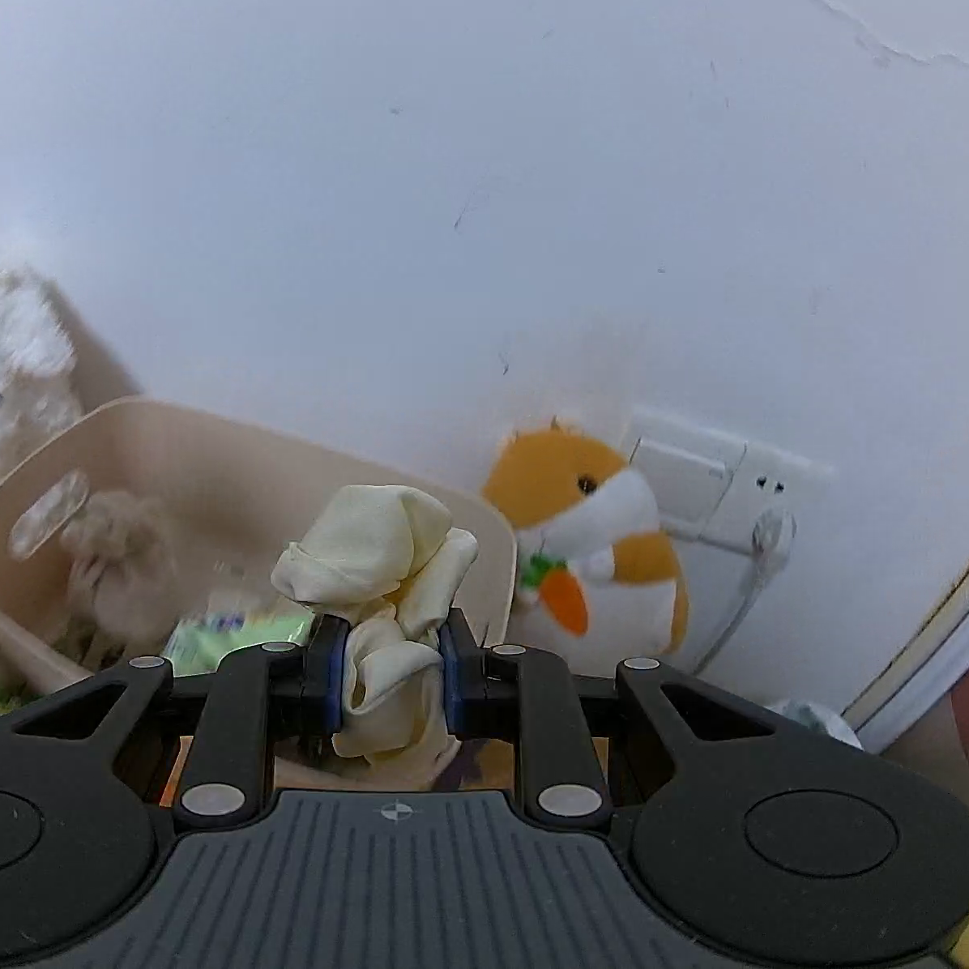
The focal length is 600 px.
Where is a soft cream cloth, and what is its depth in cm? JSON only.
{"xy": [383, 561], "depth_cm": 12.0}
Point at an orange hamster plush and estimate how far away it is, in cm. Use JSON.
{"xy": [599, 575], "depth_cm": 32.3}
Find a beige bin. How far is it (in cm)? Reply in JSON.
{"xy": [244, 491], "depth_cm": 40.5}
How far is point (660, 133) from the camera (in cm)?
26.6
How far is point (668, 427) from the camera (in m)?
0.35
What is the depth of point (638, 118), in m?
0.27
